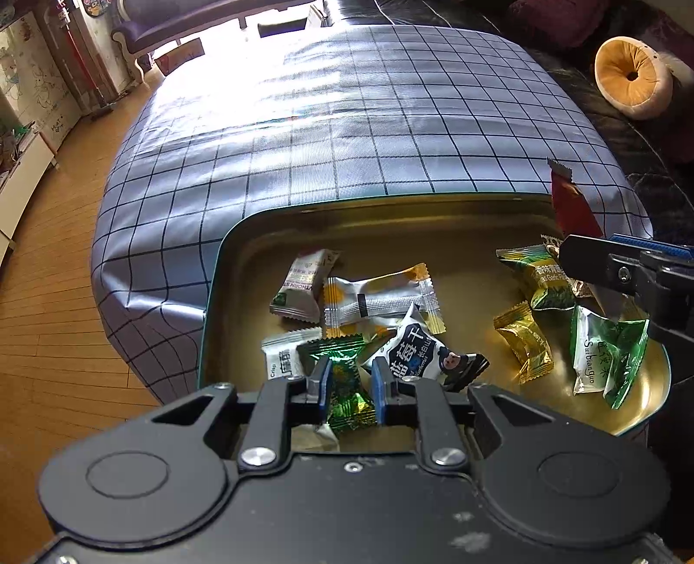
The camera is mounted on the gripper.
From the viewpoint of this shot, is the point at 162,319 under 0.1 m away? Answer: nope
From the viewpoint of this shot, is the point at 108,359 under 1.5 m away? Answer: yep
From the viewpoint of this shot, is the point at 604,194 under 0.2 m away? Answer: nope
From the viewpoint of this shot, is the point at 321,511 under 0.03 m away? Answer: nope
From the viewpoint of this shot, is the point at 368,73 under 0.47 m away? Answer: yep
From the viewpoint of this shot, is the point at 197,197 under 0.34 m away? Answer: yep
